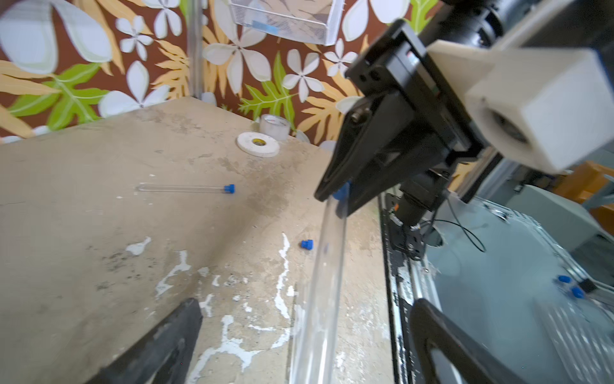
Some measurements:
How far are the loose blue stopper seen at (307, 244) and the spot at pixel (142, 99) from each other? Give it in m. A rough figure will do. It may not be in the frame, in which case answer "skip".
0.64 metres

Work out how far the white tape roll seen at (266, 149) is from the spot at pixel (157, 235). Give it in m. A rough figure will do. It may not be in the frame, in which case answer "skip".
0.34 metres

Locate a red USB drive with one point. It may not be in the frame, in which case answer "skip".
skip

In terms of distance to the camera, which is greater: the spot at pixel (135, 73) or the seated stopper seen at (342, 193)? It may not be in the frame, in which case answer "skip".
the spot at pixel (135, 73)

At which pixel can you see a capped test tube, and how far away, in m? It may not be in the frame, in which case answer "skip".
(186, 189), 0.41 metres

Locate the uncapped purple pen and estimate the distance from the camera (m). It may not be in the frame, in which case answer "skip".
skip

